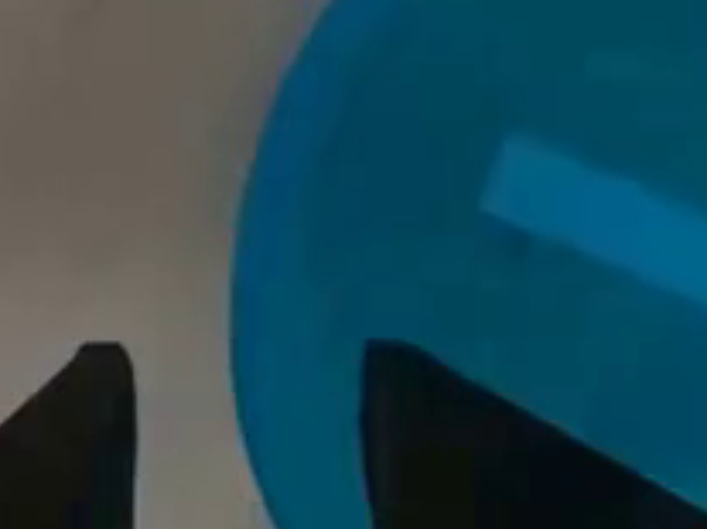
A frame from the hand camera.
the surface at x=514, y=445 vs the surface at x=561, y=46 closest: the surface at x=514, y=445
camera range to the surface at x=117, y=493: 0.087 meters
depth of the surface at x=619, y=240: 0.174 meters
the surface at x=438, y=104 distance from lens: 0.161 meters
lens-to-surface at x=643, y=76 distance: 0.167 meters
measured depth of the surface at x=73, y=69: 0.152 meters
